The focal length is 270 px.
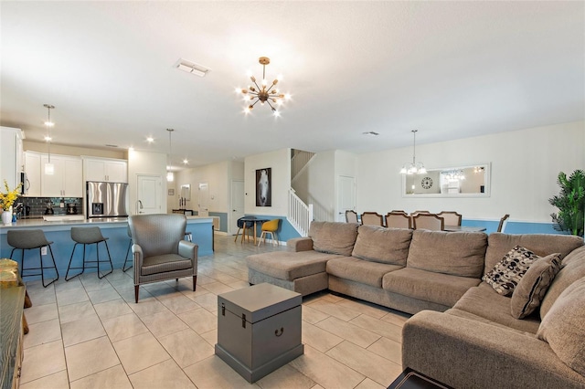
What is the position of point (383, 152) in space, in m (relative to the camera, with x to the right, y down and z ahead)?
(2.60, -1.19, 7.78)

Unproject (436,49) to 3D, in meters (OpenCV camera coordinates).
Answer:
(1.38, -1.39, 2.61)

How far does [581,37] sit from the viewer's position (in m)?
2.41

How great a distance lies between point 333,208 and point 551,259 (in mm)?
5786

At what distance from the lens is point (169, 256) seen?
385 cm

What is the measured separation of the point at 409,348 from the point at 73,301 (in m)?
3.80

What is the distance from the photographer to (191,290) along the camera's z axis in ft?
12.2

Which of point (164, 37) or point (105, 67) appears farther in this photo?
point (105, 67)

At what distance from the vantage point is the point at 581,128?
4.98m

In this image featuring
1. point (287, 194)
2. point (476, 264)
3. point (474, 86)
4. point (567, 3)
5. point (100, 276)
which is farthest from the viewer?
point (287, 194)

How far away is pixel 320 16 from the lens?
2.14 m

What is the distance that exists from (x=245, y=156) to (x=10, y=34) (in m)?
6.57

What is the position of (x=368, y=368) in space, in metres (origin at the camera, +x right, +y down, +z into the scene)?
(0.56, 1.28, 2.00)

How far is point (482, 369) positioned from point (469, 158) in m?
6.23

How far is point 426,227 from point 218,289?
3.32 meters

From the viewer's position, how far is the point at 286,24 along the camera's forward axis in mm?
2225

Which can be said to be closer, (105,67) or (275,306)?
(275,306)

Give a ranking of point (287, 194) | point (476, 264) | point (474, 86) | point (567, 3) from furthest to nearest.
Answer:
point (287, 194) → point (474, 86) → point (476, 264) → point (567, 3)

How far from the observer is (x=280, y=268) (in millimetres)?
3314

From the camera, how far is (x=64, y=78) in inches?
126

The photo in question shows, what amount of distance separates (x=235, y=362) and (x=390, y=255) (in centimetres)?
216

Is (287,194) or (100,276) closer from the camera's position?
(100,276)

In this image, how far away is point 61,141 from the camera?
21.6 feet
